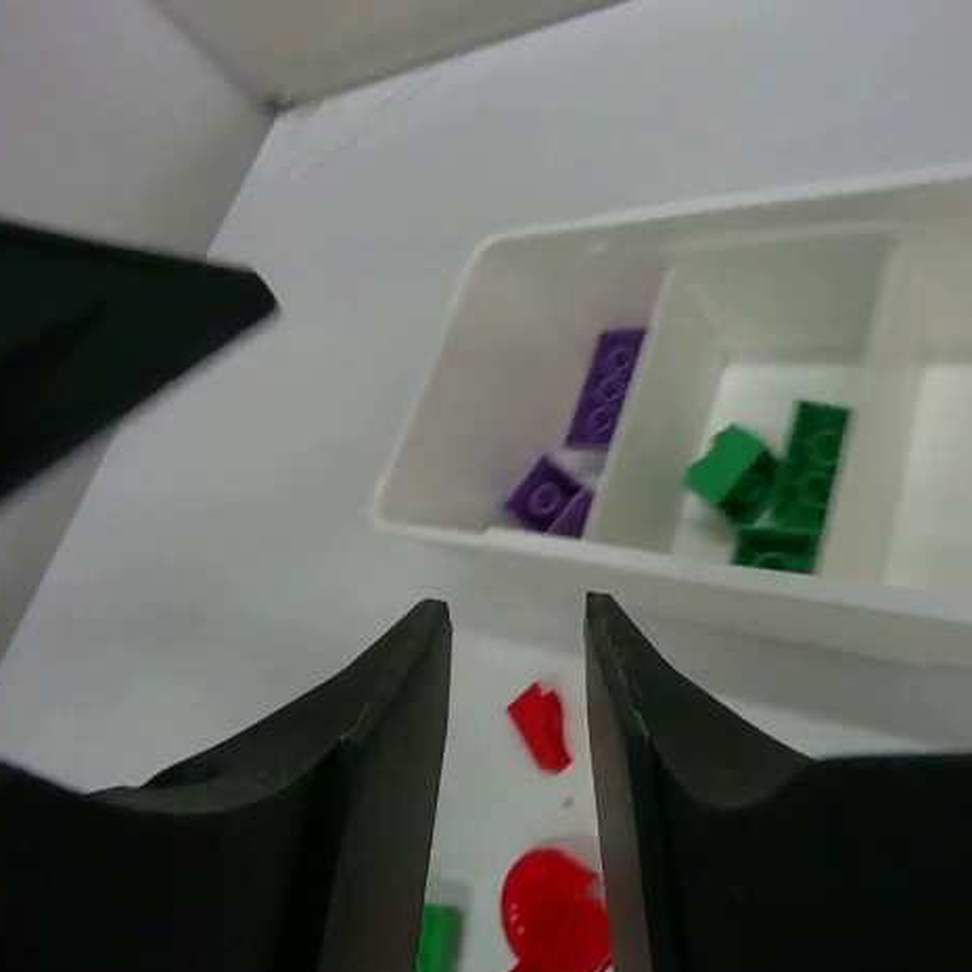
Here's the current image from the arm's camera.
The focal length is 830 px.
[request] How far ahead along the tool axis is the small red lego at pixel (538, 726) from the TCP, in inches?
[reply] Around 2.7 inches
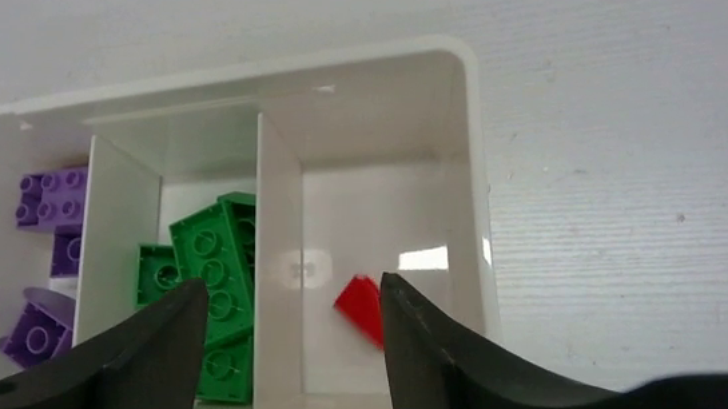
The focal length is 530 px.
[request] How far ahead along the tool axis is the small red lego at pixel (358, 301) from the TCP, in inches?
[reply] Around 2.1 inches
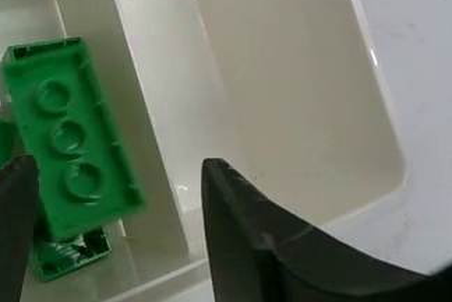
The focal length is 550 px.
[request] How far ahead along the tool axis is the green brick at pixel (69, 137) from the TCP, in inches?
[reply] Around 1.7 inches
